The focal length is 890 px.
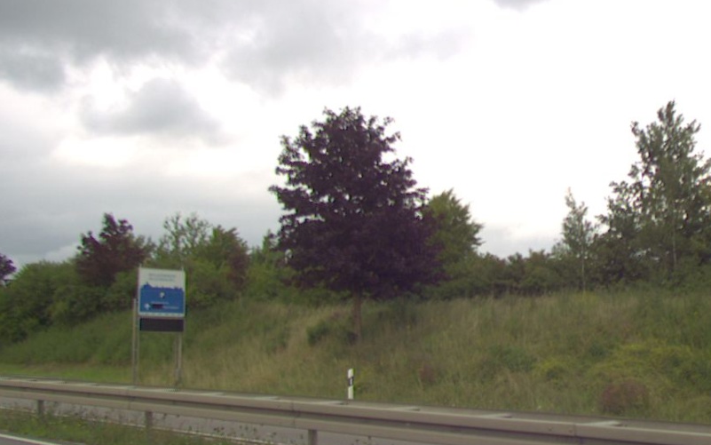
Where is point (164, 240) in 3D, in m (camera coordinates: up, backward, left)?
(-1.60, -76.39, 15.32)

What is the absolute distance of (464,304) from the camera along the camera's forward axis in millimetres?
39330

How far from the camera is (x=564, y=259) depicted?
116 feet

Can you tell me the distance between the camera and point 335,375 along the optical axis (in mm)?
33161

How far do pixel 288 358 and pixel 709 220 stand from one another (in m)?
18.9

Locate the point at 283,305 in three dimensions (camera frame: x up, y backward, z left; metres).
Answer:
(-5.02, -55.67, 4.28)

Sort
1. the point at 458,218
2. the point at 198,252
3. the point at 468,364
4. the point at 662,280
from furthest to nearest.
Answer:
the point at 198,252 > the point at 458,218 > the point at 662,280 > the point at 468,364

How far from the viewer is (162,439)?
1410cm

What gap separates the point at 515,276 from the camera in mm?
37083

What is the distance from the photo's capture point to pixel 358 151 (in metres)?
35.9

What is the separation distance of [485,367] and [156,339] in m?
31.6

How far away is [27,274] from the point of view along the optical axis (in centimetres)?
7433

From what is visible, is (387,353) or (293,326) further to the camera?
(293,326)

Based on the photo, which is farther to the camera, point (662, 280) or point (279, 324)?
point (279, 324)

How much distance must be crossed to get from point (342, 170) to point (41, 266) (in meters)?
48.0

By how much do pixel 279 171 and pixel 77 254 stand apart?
38.0 meters

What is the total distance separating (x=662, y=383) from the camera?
2222 cm

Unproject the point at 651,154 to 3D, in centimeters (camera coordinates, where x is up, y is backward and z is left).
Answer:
(268, -3407, -1165)

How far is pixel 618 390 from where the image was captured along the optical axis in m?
22.6

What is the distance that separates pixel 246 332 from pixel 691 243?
25446mm

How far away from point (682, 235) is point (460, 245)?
14.5 meters

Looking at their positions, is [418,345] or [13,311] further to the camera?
[13,311]

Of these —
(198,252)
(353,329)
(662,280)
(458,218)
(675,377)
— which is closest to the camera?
(675,377)
